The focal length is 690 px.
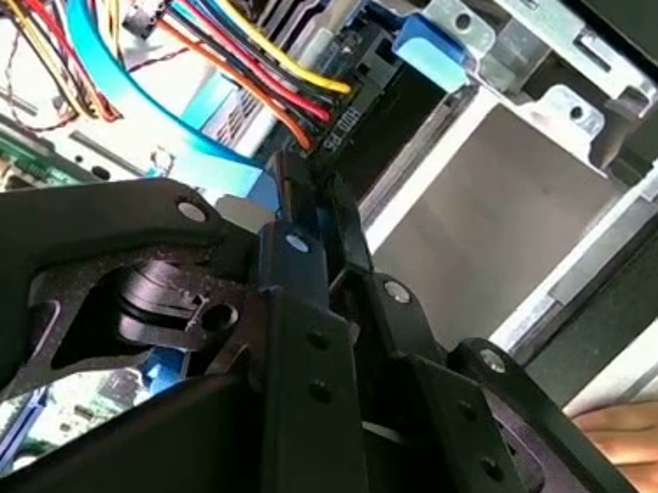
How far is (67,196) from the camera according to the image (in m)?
0.096

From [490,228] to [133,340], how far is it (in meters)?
0.165

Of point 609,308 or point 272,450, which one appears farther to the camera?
point 609,308

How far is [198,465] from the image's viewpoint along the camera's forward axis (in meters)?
0.075

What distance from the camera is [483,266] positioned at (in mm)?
239

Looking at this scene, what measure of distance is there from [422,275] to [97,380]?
18.1cm

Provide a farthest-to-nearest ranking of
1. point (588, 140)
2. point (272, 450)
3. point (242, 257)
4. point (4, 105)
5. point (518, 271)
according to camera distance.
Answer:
point (4, 105), point (518, 271), point (588, 140), point (242, 257), point (272, 450)

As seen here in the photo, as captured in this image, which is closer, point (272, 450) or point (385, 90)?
point (272, 450)

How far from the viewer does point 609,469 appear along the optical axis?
11.1cm

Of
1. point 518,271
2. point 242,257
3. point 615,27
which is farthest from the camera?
point 518,271

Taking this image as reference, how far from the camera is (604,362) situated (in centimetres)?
18.1

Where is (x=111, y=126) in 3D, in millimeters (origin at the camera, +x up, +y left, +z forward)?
(53, 95, 295)

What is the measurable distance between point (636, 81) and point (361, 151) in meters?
0.061

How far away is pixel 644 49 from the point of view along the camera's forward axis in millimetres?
147

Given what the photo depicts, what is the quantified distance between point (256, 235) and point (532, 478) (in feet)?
0.200

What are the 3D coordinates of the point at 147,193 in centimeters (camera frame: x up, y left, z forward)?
(0.9, 2.9, 10.8)

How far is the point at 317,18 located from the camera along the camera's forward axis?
0.582ft

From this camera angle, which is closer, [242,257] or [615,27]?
[242,257]

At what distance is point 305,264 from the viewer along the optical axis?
11.5 cm

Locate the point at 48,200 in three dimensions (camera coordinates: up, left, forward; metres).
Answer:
(0.006, 0.039, 0.093)

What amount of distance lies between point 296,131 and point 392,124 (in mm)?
23

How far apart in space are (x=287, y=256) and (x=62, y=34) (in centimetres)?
14.3

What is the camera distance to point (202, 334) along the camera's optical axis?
113 millimetres
